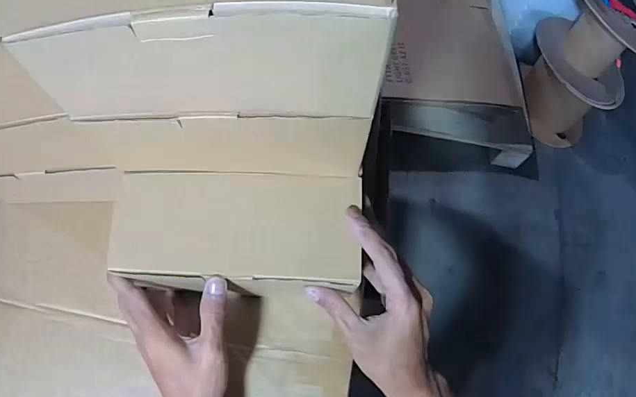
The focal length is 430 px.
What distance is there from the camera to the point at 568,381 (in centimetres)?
115.6

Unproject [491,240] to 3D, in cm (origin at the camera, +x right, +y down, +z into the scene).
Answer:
(55.7, 11.8, 129.3)

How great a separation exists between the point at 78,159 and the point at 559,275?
140.8cm

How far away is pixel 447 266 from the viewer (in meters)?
1.247

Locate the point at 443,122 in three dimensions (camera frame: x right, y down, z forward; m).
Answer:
(0.358, -0.222, 1.178)

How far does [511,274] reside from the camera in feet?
4.112

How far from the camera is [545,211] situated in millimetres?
1334

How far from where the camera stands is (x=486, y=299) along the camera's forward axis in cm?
123.4

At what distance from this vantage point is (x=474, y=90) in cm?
114.3

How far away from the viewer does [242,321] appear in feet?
1.362

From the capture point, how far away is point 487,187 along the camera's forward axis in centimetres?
135.6

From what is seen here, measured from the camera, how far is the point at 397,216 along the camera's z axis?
130.6 centimetres

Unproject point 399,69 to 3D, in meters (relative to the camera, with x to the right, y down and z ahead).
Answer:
(0.226, -0.354, 1.122)
